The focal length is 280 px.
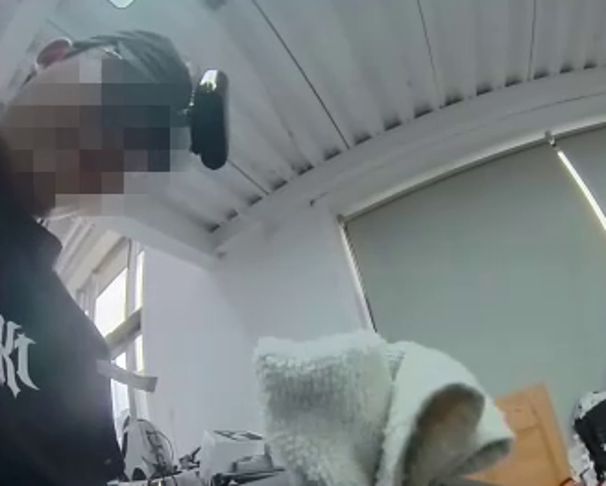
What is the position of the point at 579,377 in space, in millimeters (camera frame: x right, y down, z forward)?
(1604, 683, 999)

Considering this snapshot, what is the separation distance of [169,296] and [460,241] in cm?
279.5

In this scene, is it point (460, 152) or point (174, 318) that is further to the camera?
point (174, 318)

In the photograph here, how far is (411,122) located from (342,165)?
0.605 meters

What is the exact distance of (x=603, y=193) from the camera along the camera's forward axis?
1363mm

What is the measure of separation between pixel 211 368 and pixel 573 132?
3541 mm

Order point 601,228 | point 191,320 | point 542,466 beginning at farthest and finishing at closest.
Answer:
point 191,320
point 601,228
point 542,466

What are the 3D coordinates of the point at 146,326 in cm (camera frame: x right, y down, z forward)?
(-177.6, 82.3, 296.1)

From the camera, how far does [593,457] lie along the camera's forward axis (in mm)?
658

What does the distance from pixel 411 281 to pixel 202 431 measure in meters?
2.091

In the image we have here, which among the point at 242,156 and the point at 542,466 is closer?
the point at 542,466

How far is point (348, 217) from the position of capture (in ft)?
7.596

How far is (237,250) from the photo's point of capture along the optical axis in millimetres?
2577

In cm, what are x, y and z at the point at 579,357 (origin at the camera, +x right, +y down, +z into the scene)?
(162.0, 56.9, 105.1)

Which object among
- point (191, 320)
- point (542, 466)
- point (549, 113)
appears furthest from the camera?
point (191, 320)

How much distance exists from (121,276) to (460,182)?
5056 mm

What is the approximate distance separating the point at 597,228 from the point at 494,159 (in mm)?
915

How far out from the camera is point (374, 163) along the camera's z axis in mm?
2066

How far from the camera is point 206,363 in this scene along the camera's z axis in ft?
7.408

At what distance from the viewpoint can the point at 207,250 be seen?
255.2cm

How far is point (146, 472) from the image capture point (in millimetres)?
1321

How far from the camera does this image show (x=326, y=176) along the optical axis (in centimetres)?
223.9

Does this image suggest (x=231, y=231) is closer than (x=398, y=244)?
No
